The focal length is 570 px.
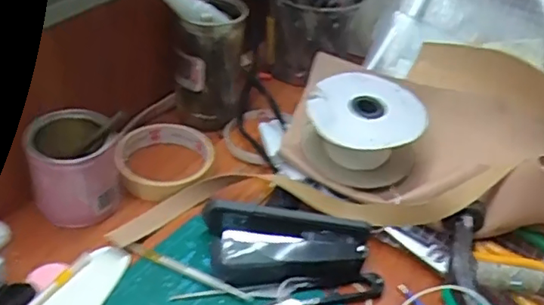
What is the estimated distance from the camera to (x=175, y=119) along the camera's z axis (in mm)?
575

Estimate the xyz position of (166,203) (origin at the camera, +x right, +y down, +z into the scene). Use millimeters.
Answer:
(-89, 43, 484)

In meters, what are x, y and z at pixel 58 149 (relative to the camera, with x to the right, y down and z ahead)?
(-0.179, -0.002, 0.479)

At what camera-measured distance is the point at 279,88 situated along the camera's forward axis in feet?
2.13

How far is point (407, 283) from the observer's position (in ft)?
1.47

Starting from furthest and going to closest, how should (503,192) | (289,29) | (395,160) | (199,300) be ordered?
1. (289,29)
2. (395,160)
3. (503,192)
4. (199,300)

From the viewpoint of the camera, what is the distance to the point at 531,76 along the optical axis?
49.1cm

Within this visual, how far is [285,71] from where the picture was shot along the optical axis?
662 millimetres

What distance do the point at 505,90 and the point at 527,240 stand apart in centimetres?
13.7

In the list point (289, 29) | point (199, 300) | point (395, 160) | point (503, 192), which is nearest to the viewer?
point (199, 300)

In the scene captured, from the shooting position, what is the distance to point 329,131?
1.543 feet

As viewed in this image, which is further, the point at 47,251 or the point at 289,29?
the point at 289,29

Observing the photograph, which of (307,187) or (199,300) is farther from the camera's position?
(307,187)

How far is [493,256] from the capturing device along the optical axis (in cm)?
44.1

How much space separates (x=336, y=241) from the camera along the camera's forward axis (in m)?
0.44

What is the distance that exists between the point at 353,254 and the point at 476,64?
0.728 feet

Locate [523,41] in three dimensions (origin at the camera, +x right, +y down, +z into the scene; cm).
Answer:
(24.2, -10.7, 54.9)

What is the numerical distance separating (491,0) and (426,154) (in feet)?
0.58

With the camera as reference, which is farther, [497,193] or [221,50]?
[221,50]

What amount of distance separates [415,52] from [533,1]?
12.3cm

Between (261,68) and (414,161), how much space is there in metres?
0.23

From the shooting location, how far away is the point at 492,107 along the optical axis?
53.7 cm

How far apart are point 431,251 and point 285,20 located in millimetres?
290
